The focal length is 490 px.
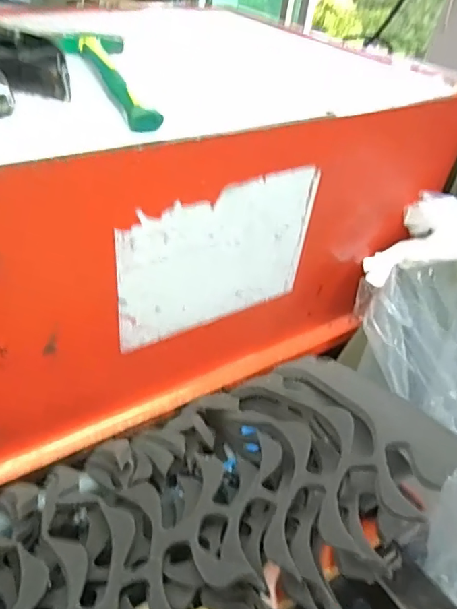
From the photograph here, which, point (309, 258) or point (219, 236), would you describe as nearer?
point (219, 236)

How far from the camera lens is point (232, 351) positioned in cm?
67.3

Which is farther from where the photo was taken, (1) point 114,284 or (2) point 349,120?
(2) point 349,120

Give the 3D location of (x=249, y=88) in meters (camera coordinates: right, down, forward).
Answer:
(0.024, -0.253, 0.602)

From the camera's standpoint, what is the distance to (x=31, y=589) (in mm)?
423

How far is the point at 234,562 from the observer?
0.46m

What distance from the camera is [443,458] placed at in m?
0.53

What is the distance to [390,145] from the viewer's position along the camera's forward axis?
637 millimetres

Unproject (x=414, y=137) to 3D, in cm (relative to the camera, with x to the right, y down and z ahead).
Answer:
(22.9, -20.6, 64.7)

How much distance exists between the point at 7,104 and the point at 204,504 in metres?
0.42

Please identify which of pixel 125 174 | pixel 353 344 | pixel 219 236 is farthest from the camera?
pixel 353 344

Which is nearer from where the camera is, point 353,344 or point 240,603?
point 240,603

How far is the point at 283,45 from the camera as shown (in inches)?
29.94

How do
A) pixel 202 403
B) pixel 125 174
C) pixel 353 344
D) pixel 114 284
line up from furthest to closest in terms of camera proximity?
pixel 353 344 → pixel 202 403 → pixel 114 284 → pixel 125 174

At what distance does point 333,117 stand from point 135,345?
321 millimetres

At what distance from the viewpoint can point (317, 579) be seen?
499 mm

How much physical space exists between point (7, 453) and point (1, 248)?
25.8 cm

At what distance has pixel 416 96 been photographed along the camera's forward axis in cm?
62.1

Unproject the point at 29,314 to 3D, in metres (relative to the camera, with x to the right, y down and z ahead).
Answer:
(-0.180, 0.009, 0.434)

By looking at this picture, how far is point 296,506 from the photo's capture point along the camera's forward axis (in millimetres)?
587

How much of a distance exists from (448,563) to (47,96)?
0.76 m

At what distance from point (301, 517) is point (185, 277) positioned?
0.29 metres

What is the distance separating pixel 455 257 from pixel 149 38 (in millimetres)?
503
